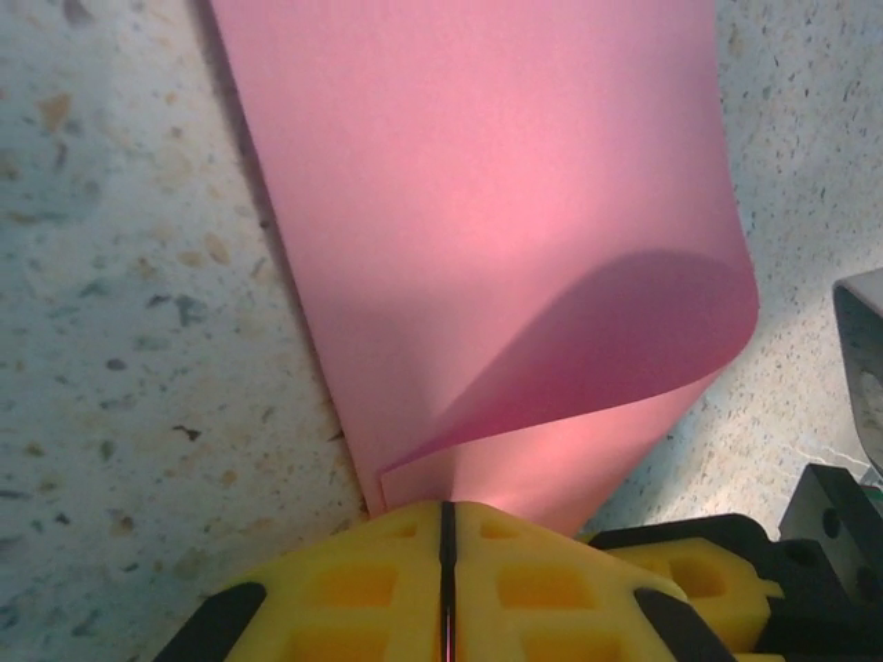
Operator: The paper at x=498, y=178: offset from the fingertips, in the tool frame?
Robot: right: 0.7 cm / up: 5.6 cm / forward: 1.7 cm
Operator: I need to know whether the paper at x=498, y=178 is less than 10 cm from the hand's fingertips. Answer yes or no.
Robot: yes
